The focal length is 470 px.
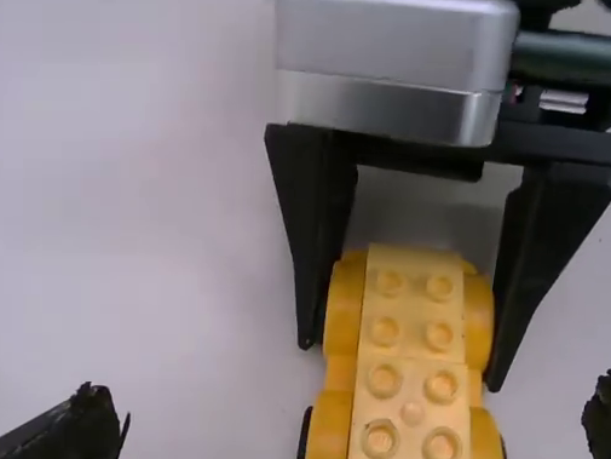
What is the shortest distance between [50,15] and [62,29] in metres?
0.017

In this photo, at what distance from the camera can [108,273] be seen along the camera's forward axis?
20.3cm

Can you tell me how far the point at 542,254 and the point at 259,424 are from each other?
4.43 inches

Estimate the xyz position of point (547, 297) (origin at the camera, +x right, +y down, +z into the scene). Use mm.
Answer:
(98, 27, 183)

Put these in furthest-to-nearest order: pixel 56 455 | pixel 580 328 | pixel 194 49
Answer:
pixel 194 49 > pixel 580 328 > pixel 56 455

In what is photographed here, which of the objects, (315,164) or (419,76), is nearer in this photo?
(419,76)

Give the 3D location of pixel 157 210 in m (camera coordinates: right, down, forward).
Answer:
(-0.065, -0.008, 0.216)

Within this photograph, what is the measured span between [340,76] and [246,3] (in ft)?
0.681

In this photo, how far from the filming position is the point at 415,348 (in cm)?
14.3

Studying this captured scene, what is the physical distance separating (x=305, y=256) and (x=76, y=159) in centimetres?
13.7

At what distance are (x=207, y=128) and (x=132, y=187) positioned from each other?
0.149 feet

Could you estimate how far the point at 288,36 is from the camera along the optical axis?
10.6 centimetres

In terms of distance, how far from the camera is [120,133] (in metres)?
0.239

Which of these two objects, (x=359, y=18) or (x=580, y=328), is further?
(x=580, y=328)

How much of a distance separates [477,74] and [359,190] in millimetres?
124

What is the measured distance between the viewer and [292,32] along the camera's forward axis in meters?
0.105

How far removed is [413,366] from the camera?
0.455 ft

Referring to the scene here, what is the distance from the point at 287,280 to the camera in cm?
19.5

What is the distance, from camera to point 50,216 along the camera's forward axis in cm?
21.9

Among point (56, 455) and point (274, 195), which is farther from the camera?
point (274, 195)

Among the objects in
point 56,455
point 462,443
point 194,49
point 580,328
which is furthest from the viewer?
point 194,49

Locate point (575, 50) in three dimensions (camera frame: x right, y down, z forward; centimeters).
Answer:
(6.8, -4.5, 11.4)

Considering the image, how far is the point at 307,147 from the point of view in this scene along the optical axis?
14.9 cm
